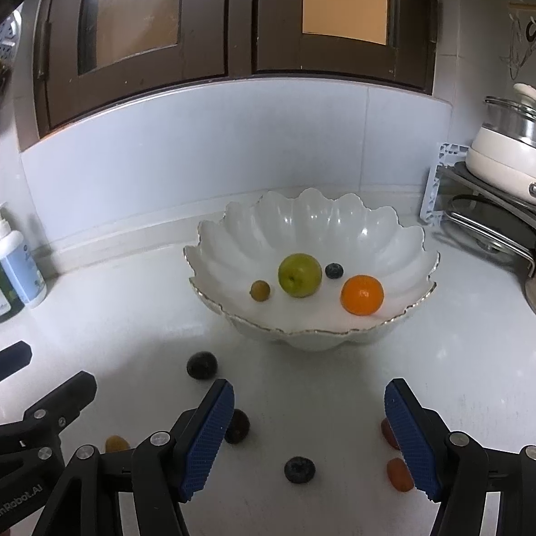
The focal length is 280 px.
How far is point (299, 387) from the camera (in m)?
0.245
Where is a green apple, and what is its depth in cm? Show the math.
Position in the image: (301, 272)
Endpoints: (278, 275), (322, 275)
Apparent size = 322 - 278 = 44 px
Physical size ≈ 4.8 cm
Depth = focal length * physical size / apparent size = 280 * 4.8 / 44 = 30.5 cm
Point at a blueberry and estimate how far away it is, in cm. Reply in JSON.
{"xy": [298, 468], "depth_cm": 17.8}
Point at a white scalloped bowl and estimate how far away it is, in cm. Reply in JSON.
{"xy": [240, 249], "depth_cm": 36.5}
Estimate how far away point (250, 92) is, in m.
0.312
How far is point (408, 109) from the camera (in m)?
0.380
